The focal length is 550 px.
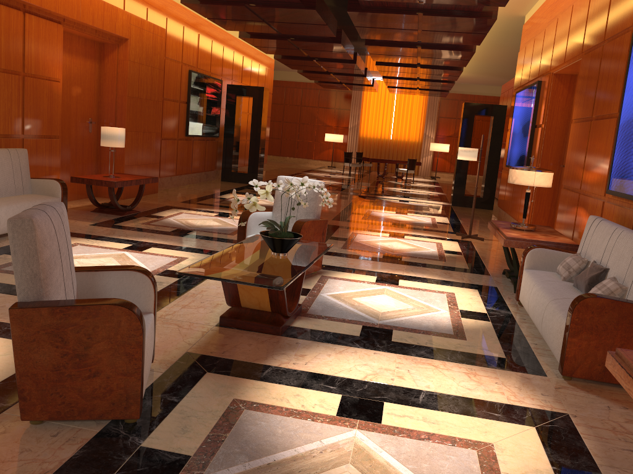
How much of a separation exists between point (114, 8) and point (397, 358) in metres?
7.54

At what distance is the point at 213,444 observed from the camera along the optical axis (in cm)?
250

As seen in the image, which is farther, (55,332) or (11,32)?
(11,32)

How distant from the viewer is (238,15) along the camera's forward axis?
9.18 m

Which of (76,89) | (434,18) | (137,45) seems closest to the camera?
(434,18)

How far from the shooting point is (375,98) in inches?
970

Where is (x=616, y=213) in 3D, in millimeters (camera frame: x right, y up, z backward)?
(2699, 11, -4935)

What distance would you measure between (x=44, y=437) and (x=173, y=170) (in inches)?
385

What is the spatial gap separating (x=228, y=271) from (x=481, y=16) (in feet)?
20.0

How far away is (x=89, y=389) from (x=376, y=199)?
11117 mm

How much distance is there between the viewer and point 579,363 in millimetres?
3490

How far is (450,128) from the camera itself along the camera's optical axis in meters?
24.3

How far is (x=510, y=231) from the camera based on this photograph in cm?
575

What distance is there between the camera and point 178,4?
1124 cm

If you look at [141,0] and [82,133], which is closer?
[82,133]

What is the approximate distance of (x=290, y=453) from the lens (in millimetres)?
2475

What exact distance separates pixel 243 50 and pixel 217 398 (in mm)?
13946

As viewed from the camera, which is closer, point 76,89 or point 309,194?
point 309,194

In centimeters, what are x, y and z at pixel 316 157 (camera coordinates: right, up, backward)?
(-1, 271, -2551)

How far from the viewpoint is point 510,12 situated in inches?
431

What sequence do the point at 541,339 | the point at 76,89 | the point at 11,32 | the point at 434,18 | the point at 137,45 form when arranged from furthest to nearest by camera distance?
the point at 137,45 > the point at 76,89 > the point at 434,18 > the point at 11,32 > the point at 541,339

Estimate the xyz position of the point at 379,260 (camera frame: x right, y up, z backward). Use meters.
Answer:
(0.77, -0.55, -6.62)

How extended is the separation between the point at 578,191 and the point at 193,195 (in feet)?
23.9
